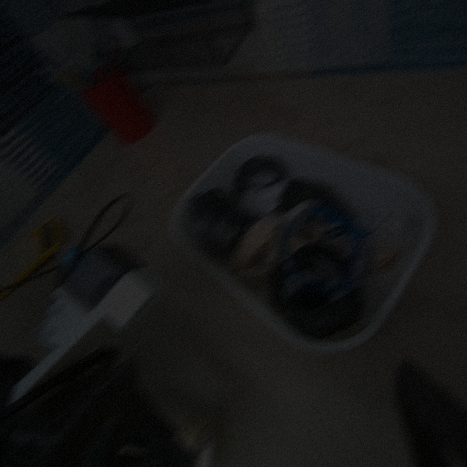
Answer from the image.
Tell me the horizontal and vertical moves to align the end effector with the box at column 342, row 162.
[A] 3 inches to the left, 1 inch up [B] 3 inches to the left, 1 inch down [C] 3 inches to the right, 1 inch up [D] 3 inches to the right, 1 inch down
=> [C] 3 inches to the right, 1 inch up
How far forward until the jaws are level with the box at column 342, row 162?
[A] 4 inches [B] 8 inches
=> [B] 8 inches
